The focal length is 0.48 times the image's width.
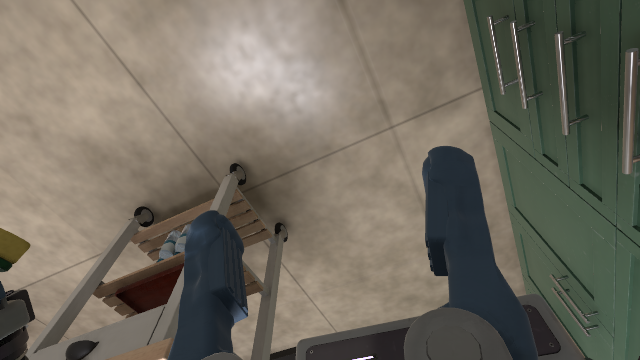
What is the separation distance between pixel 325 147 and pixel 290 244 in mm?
589

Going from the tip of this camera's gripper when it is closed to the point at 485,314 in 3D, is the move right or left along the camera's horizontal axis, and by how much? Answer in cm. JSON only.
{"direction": "right", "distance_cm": 3.1}

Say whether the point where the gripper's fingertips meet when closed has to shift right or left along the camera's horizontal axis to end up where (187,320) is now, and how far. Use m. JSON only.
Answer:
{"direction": "left", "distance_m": 0.038}

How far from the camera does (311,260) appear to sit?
1726 mm

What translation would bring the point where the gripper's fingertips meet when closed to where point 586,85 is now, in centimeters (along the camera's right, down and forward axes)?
(48.3, -18.1, 45.9)

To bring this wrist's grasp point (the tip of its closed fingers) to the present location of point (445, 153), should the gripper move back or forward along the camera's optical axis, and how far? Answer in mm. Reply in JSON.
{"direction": "back", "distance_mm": 21}

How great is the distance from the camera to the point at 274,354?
2.198m

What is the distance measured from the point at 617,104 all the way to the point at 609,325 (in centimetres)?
69.6

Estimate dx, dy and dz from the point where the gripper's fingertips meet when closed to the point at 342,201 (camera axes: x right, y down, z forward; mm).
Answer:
(104, 93, 1391)

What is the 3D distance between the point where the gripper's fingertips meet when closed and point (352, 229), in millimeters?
1515

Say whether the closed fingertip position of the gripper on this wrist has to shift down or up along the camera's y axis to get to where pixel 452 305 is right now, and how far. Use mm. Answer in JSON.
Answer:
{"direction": "down", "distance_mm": 18}

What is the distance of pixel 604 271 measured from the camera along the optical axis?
0.776 metres

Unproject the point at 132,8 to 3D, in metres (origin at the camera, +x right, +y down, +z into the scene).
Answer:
(-0.628, -0.574, 1.069)

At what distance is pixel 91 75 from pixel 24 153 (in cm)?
52.1

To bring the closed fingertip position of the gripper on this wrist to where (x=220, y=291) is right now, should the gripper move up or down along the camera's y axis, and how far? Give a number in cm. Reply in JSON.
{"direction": "down", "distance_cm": 2.4}

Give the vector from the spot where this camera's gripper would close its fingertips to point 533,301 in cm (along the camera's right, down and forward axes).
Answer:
(23.4, 12.6, 23.1)

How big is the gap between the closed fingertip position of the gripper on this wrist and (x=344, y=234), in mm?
1533

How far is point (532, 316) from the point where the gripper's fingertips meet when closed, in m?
0.341

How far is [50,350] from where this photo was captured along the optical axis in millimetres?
868

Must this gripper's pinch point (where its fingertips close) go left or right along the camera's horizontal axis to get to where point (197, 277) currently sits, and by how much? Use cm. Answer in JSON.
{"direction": "left", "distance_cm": 4.1}
